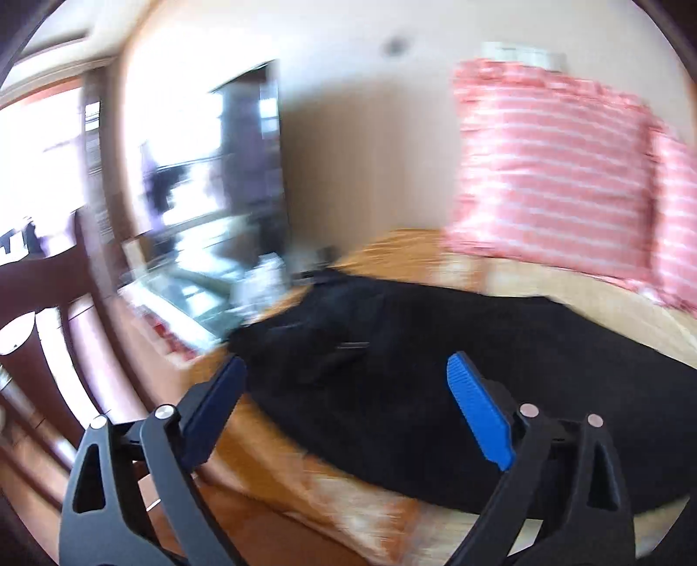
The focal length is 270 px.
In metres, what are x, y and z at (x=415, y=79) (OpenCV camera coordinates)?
(0.170, -0.512, 0.507)

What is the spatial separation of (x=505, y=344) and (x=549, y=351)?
0.167 ft

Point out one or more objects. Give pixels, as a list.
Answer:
- television (243, 174)
- yellow-and-orange bed cover (269, 462)
- dark wooden chair (48, 282)

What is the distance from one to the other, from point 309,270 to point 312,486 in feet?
2.367

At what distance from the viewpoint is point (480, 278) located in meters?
0.386

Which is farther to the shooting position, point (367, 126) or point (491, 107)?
point (367, 126)

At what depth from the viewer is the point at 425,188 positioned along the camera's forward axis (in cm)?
62.9

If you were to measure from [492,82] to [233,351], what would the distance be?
0.675 meters

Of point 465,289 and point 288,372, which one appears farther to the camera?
point 465,289

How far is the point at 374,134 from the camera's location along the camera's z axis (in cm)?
63.3

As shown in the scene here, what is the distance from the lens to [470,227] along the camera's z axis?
523 mm

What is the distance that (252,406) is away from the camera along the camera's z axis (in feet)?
0.650

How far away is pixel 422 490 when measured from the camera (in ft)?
0.409

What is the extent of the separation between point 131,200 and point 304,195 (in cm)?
198.5

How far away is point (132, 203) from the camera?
1687 mm

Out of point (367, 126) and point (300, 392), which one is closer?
point (300, 392)

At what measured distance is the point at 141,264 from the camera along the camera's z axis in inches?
56.66

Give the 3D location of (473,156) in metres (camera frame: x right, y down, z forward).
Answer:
(0.281, -0.286, 0.504)
